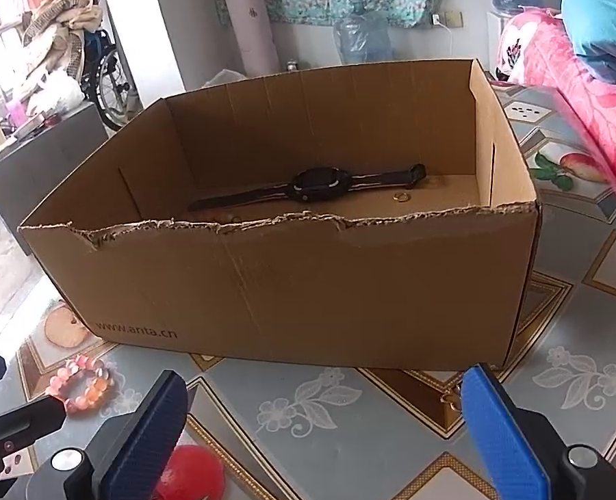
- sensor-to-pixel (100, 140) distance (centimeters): 153.0
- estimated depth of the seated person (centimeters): Not found
